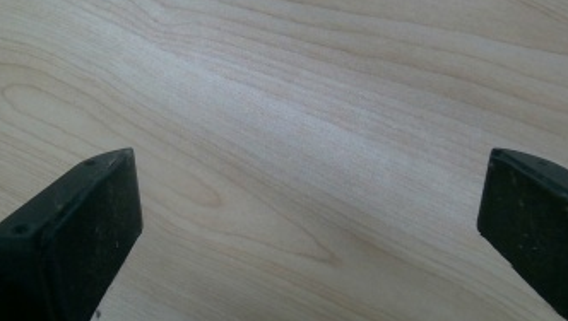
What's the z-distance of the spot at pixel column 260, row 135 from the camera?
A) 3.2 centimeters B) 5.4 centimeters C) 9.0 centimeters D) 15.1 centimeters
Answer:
D) 15.1 centimeters
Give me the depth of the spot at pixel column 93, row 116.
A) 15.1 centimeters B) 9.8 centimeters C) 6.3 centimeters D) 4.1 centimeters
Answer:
A) 15.1 centimeters
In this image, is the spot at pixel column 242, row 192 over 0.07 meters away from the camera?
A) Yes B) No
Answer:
A) Yes
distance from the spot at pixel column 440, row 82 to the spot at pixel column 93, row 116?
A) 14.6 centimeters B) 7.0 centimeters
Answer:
A) 14.6 centimeters
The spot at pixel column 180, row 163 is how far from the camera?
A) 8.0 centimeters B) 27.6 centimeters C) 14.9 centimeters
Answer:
C) 14.9 centimeters
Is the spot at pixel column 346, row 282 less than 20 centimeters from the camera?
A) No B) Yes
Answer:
B) Yes
